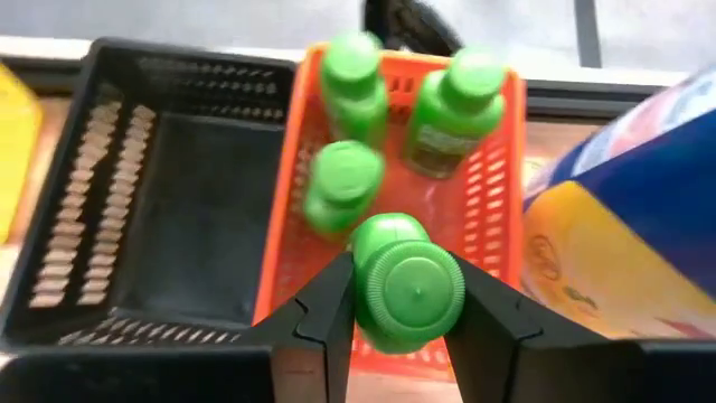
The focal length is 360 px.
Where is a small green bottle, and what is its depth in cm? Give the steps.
Position in the image: (349, 166)
Endpoints: (310, 177), (373, 198)
Apparent size = √((373 − 310)² + (198 − 177)²) = 66 px
Real size ≈ 2.4 cm
Distance from the camera = focal length × real size / apparent size = 360 × 2.4 / 66 = 13.1 cm
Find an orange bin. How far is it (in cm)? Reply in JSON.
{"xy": [465, 207], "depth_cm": 21.7}
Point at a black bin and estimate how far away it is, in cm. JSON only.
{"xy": [138, 269], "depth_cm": 20.9}
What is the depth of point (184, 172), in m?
0.223
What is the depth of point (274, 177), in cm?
22.4
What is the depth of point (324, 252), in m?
0.210
